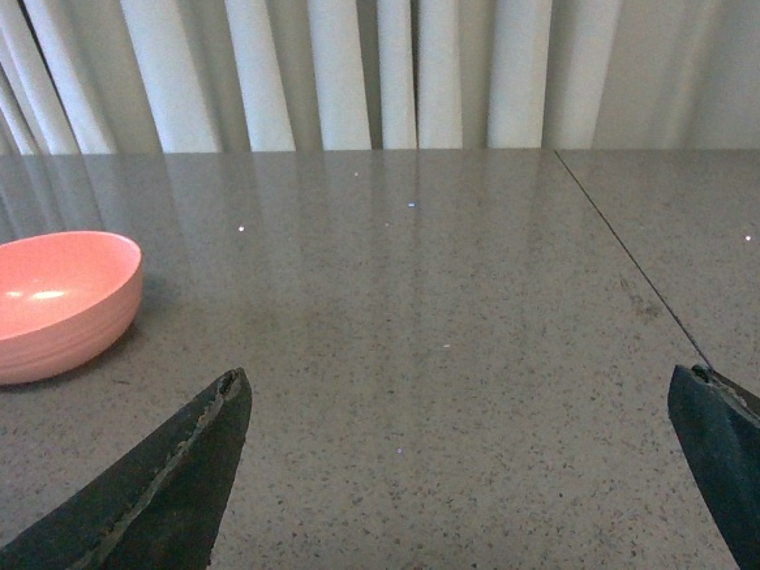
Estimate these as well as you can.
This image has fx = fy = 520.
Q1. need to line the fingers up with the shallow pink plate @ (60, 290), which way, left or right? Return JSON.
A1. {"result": "left"}

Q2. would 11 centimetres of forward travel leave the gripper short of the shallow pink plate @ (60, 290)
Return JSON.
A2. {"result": true}

